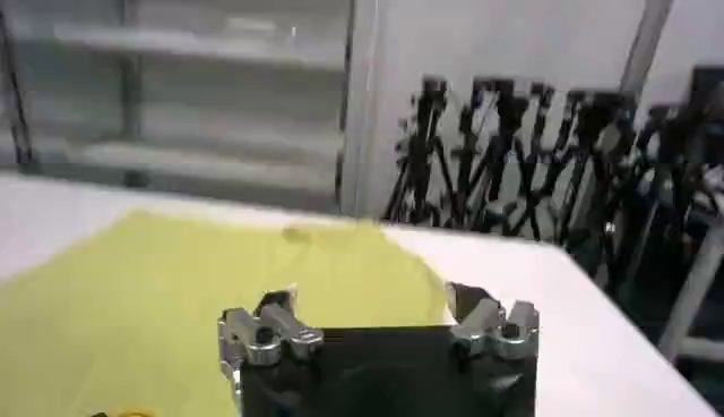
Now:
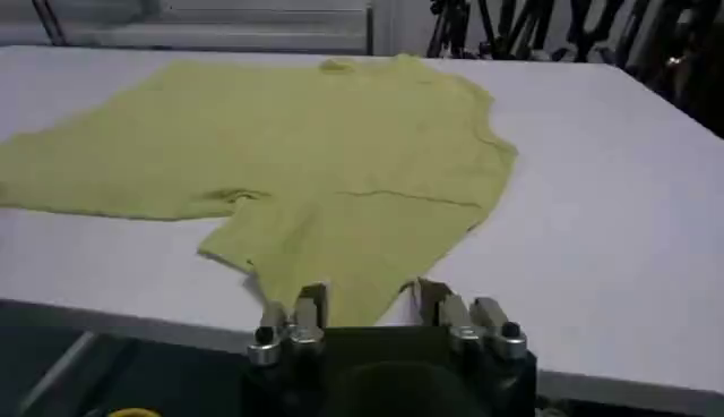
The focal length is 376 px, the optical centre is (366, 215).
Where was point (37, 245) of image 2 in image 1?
out of view
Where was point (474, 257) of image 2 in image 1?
out of view
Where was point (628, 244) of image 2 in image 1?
out of view
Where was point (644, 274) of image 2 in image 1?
out of view
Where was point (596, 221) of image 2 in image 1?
out of view
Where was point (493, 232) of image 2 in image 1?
out of view
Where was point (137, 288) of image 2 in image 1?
out of view
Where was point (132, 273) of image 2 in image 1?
out of view
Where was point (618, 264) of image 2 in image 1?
out of view
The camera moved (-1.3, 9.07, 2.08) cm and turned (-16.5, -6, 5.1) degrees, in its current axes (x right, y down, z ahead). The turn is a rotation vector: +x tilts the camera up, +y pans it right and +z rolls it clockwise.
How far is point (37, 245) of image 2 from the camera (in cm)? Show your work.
Same point in image 1: out of view, so can't triangulate
Depth ≈ 26.5 cm
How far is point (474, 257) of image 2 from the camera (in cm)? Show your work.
Same point in image 1: out of view, so can't triangulate
Depth ≈ 25.7 cm
